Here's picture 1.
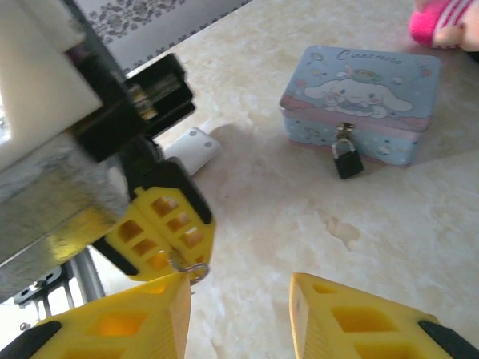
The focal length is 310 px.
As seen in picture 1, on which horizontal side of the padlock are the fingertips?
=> left
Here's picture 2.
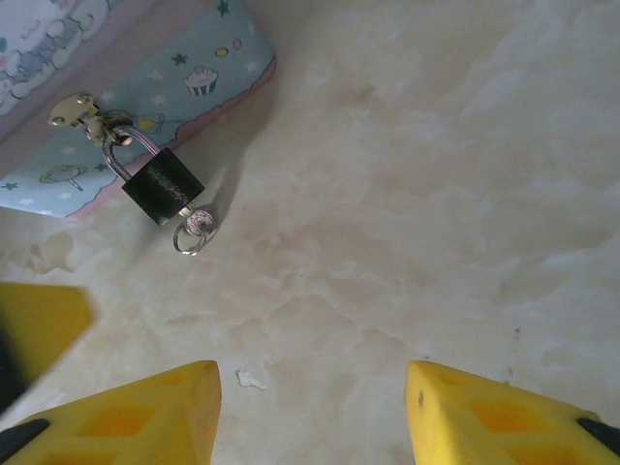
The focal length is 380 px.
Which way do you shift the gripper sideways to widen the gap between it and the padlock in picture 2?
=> right
